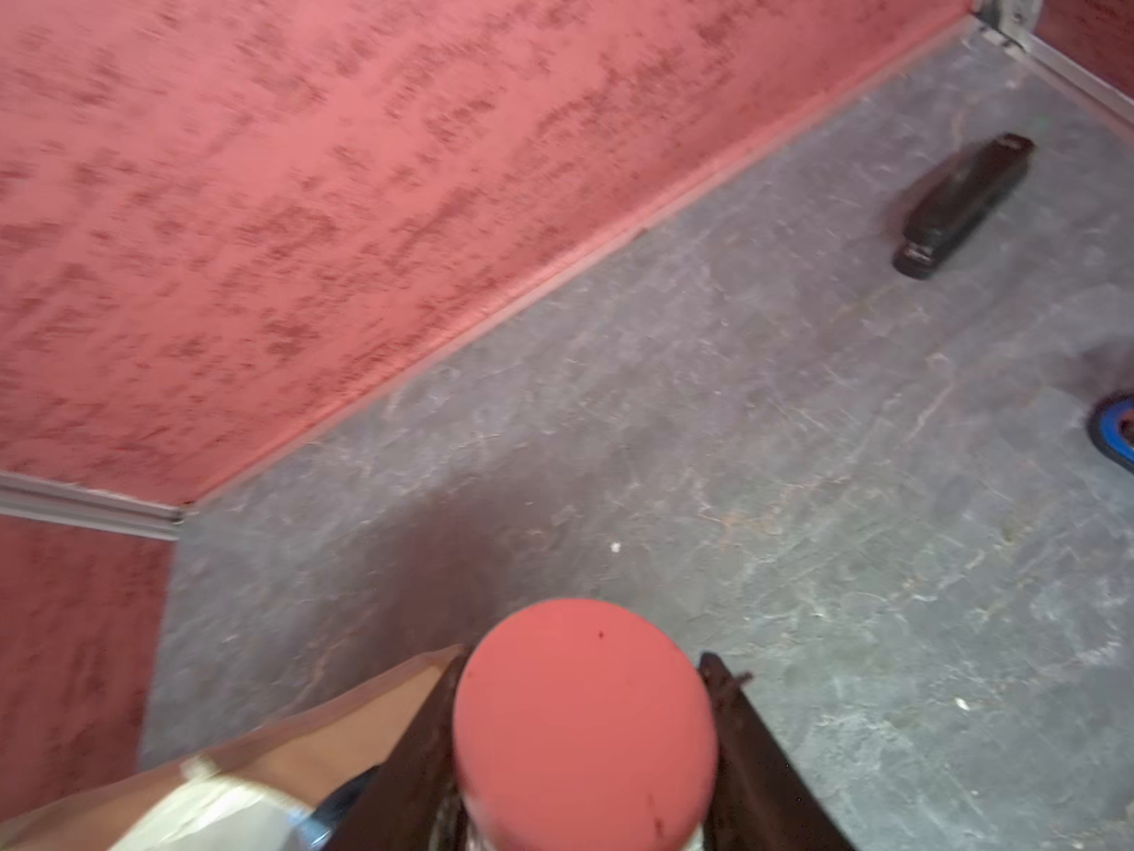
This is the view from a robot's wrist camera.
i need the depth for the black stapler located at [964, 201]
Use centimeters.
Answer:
33.7 centimeters
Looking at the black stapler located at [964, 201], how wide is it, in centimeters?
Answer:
4.2 centimeters
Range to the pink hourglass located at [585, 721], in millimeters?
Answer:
74 millimeters
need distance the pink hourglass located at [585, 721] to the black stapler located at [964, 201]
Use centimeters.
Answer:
42.2 centimeters
